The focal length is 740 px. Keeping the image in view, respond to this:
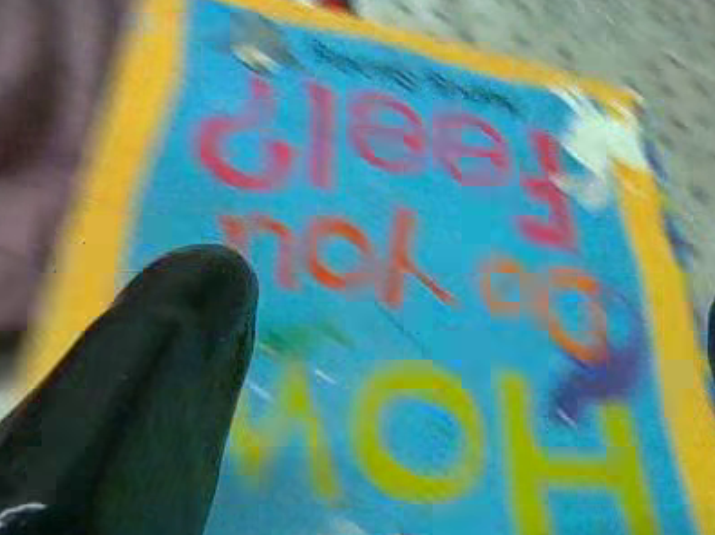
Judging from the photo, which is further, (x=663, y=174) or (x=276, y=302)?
(x=663, y=174)

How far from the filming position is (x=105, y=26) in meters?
0.182

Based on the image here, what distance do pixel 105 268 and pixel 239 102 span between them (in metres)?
0.059

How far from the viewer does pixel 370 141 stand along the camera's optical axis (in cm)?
19.7

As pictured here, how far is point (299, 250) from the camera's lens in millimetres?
172

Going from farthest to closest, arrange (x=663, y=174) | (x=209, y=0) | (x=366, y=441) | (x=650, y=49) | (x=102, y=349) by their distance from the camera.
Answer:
(x=650, y=49) → (x=663, y=174) → (x=209, y=0) → (x=366, y=441) → (x=102, y=349)

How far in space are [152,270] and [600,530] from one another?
0.115 m

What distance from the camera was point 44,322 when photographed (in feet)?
0.482

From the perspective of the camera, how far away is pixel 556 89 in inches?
9.20

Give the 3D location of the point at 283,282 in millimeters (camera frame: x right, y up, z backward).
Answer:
(-16, -3, -167)

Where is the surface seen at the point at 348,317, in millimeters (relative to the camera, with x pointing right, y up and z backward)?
(-2, -11, -167)

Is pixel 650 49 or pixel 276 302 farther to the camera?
pixel 650 49

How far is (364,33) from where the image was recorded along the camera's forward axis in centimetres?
22.2

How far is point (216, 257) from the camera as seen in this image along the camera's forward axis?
9.6 cm

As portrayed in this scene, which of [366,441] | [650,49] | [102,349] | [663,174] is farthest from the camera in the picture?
[650,49]

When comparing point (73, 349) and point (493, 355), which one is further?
point (493, 355)

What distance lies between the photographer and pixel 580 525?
155 millimetres

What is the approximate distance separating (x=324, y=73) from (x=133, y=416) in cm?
15.5

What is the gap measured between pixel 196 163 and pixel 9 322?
5.2cm

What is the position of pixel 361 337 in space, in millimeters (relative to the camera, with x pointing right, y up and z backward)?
(1, -16, -165)

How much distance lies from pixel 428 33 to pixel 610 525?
19.1 cm

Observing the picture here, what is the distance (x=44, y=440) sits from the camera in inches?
2.55

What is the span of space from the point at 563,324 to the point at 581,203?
4.6 centimetres
